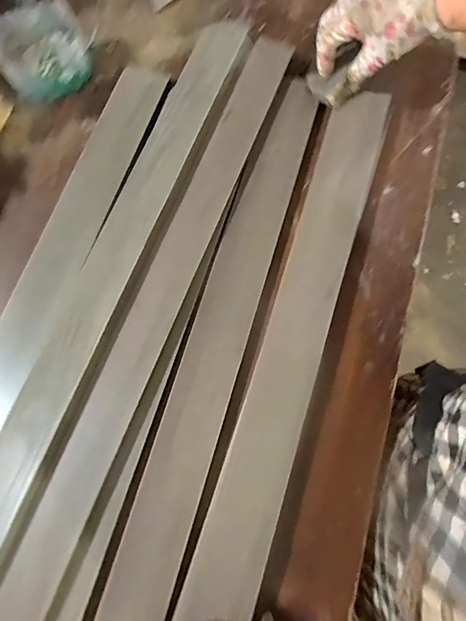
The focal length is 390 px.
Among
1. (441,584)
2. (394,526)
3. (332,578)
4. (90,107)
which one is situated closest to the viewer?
(441,584)

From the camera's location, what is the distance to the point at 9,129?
47.9cm

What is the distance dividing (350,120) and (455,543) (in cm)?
43.1

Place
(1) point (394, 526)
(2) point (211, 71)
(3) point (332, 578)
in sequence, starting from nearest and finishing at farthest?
(1) point (394, 526), (3) point (332, 578), (2) point (211, 71)

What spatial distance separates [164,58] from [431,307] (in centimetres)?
114.2

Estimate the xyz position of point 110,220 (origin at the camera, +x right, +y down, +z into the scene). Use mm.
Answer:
(-132, -98, 418)

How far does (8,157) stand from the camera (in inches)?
18.47

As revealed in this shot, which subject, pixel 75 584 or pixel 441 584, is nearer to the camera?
pixel 441 584

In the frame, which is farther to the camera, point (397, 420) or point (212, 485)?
point (397, 420)

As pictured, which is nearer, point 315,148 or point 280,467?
point 280,467

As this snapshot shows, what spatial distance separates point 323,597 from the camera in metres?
0.388

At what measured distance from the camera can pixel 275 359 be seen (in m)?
0.409

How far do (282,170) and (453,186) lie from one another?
4.017ft

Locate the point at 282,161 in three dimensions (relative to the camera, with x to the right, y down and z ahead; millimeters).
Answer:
(58, -176, 459)

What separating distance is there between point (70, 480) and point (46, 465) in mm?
26

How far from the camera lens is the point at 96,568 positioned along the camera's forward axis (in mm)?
382

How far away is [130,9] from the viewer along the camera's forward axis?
1.724ft

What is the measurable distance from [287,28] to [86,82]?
277 millimetres

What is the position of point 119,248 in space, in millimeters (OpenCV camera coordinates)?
(-121, -66, 414)

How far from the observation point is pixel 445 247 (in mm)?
1282

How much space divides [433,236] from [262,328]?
3.597 feet

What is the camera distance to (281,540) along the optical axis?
0.387 metres

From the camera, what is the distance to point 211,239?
43.9cm
